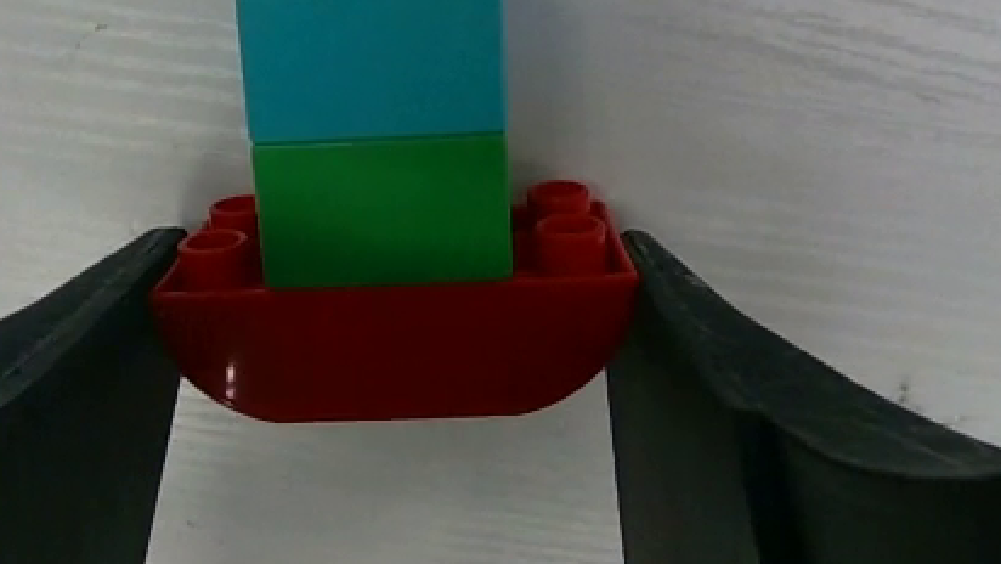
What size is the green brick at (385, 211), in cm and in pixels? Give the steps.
Real size ≈ 3.1 cm
Edge pixels: (261, 217), (508, 206)
Size in the image = √((508 − 261)² + (217 − 206)²) = 247 px
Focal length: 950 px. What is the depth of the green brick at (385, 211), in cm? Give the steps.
Distance = focal length × real size / size in the image = 950 × 3.1 / 247 = 11.9 cm
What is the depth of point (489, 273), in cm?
11.9
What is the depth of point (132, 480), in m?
0.119
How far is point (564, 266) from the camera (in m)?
0.122
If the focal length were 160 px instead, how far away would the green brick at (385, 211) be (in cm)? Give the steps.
Distance = focal length × real size / size in the image = 160 × 3.1 / 247 = 2.0 cm
